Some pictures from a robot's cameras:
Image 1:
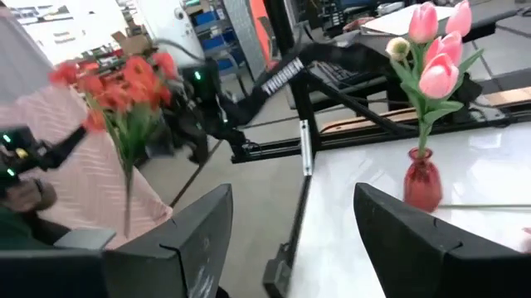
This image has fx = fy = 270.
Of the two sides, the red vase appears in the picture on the right.
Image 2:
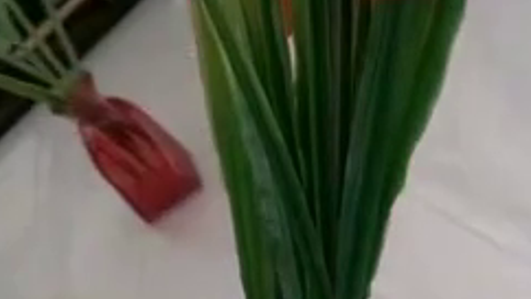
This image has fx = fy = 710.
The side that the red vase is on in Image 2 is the left.
